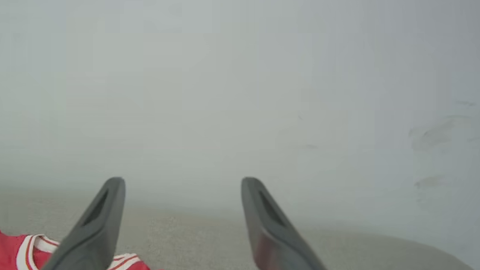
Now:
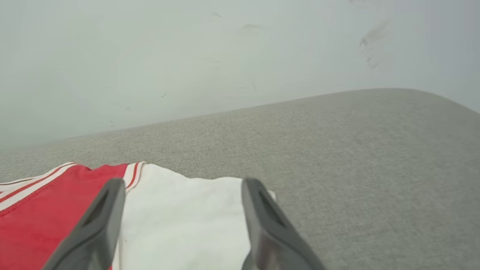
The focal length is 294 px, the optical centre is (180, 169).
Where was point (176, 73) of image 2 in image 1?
[236, 167]
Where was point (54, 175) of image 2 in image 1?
[121, 268]
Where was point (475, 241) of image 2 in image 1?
out of view
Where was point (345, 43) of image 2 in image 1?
[400, 181]
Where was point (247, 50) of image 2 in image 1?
[305, 165]
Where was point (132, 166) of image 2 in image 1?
out of view
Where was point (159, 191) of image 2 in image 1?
out of view
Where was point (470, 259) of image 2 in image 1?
out of view
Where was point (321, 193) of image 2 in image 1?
out of view
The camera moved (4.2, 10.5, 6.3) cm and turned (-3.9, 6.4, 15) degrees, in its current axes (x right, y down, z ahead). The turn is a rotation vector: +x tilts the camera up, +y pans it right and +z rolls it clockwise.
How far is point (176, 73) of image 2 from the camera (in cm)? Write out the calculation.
Same point in image 1: (236, 167)
Lens distortion: small
Corrected for the turn = (236, 167) rotated by (3.9, -6.4, -15) degrees = (198, 137)
Disparity in y = 137 − 73 = 64 px
Pixels from centre = 137 − 169 = -32 px
Depth = (focal length × move down − pixels from centre × move ahead) ÷ disparity = (294 × 10.5 − (-32) × 6.3) ÷ 64 = (3087 − (-201.6)) ÷ 64 = 3288.6 ÷ 64 = 51.4 cm
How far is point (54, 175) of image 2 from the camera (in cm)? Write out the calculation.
Same point in image 1: (121, 268)
Lens distortion: small
Corrected for the turn = (121, 268) rotated by (3.9, -6.4, -15) degrees = (113, 265)
Disparity in y = 265 − 175 = 90 px
Pixels from centre = 265 − 169 = 96 px
Depth = (focal length × move down − pixels from centre × move ahead) ÷ disparity = (294 × 10.5 − 96 × 6.3) ÷ 90 = (3087 − 604.8) ÷ 90 = 2482.2 ÷ 90 = 27.6 cm
